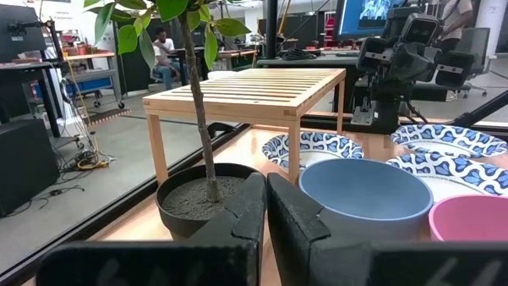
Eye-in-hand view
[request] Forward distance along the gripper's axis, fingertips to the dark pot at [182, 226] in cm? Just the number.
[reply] 10.6
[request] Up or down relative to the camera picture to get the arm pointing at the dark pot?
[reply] down
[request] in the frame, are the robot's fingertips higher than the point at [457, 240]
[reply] yes
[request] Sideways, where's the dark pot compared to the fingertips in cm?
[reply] 6.2 left
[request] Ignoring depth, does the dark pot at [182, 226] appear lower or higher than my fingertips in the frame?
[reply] lower
